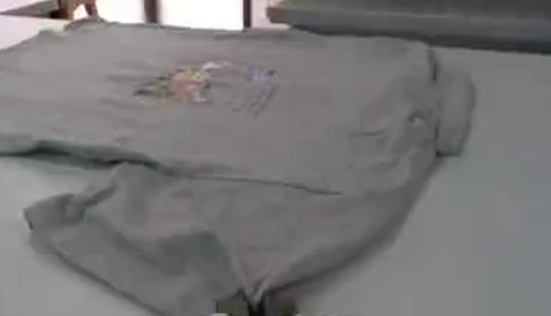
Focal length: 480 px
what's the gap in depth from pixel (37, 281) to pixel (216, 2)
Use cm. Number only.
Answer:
170
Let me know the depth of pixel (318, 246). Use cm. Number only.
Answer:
26
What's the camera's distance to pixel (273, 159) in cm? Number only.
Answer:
36
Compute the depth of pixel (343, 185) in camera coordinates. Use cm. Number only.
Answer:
33
